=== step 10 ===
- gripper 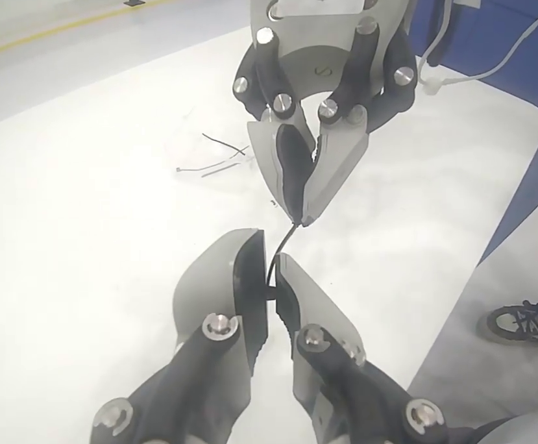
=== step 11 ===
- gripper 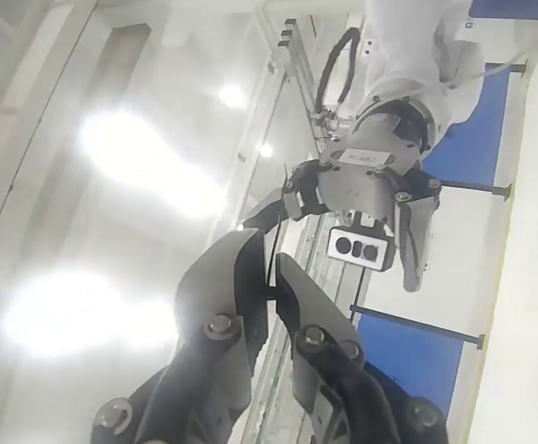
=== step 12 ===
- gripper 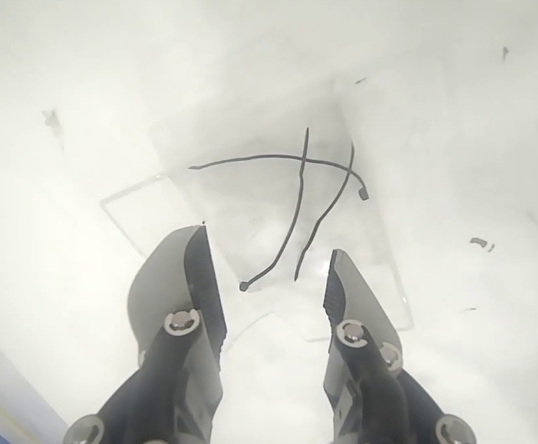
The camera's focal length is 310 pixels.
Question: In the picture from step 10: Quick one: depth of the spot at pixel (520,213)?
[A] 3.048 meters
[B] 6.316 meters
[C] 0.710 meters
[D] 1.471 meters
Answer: C

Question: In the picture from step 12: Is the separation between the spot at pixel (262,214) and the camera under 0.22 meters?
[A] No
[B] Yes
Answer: B

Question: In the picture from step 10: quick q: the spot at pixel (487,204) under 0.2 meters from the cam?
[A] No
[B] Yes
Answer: A

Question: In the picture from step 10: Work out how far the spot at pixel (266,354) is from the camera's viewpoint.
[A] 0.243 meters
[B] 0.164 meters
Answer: A

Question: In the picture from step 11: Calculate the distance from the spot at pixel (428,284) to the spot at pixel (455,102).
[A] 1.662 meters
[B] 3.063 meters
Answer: B

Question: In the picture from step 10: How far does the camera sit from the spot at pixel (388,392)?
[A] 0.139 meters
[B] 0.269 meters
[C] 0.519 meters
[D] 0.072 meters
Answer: D

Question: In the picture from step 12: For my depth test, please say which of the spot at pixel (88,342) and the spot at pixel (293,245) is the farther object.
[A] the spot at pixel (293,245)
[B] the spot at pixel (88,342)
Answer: B

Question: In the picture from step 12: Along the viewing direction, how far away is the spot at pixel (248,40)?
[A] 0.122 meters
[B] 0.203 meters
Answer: A

